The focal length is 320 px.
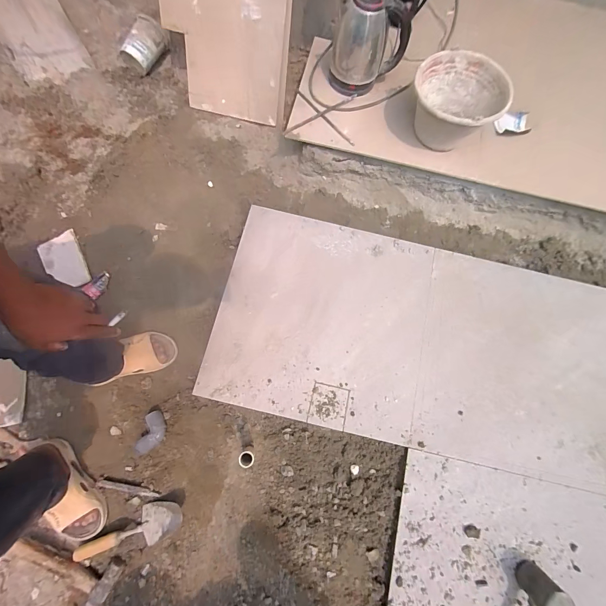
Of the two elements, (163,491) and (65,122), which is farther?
(65,122)

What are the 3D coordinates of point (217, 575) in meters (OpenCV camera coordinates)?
(-0.213, 0.677, 0.783)

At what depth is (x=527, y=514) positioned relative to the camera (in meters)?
0.797

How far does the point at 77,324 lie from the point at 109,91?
1.072 metres

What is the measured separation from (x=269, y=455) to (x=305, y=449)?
10.3cm

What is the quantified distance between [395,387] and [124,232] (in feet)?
3.114

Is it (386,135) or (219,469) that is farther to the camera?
(386,135)

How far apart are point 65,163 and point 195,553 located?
1.236 metres

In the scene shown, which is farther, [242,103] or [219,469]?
[242,103]

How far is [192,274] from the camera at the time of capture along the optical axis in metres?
0.988

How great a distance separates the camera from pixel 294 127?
0.972m

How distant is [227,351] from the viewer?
2.887ft

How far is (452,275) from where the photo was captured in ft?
3.142

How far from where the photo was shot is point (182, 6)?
0.933m

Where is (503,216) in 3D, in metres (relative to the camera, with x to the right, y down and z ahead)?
(0.674, -0.292, 1.060)

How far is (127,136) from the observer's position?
3.543 feet

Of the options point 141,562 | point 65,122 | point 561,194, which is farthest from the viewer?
point 65,122

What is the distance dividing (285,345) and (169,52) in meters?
1.134

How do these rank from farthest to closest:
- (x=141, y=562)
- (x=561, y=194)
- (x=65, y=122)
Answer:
1. (x=65, y=122)
2. (x=561, y=194)
3. (x=141, y=562)

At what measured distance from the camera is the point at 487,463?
831mm

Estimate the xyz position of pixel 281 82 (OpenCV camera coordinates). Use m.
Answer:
(-0.075, -0.752, 1.076)

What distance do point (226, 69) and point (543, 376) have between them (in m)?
1.364

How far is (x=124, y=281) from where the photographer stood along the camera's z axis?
965 millimetres
